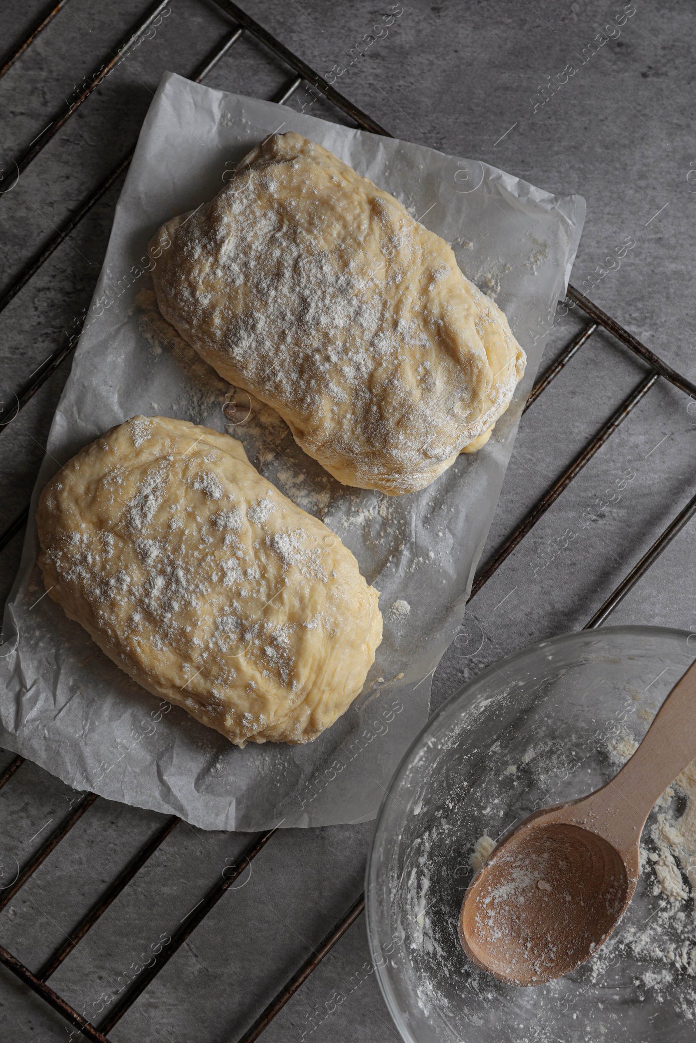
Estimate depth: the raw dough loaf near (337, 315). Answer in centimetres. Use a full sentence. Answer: The depth of the raw dough loaf near (337, 315) is 40.6 centimetres.
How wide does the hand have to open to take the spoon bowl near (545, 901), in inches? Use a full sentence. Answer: Width-wise, the spoon bowl near (545, 901) comes in at 2.3 inches.
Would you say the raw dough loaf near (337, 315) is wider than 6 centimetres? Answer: Yes
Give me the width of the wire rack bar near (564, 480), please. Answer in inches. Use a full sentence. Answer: The estimated width of the wire rack bar near (564, 480) is 0.2 inches.
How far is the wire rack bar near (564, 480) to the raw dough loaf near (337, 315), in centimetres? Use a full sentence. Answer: Measured point to point, the wire rack bar near (564, 480) and the raw dough loaf near (337, 315) are 12.8 centimetres apart.
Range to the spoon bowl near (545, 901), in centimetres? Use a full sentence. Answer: The distance from the camera to the spoon bowl near (545, 901) is 40.3 centimetres.
